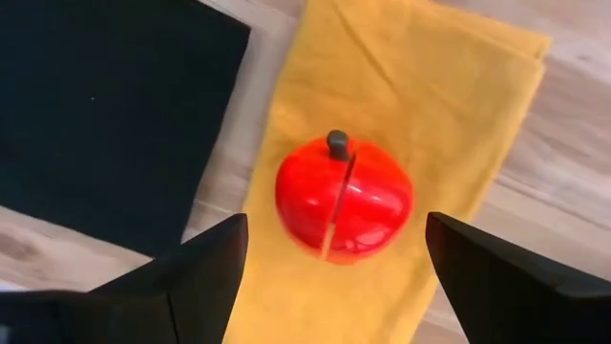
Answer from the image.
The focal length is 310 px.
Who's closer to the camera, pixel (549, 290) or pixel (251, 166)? pixel (549, 290)
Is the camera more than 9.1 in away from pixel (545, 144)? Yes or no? no
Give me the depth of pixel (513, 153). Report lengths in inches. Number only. 6.3
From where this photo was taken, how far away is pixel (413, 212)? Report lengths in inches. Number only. 6.5
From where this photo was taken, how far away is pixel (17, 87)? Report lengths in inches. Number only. 5.7
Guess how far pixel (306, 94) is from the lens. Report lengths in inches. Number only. 5.7
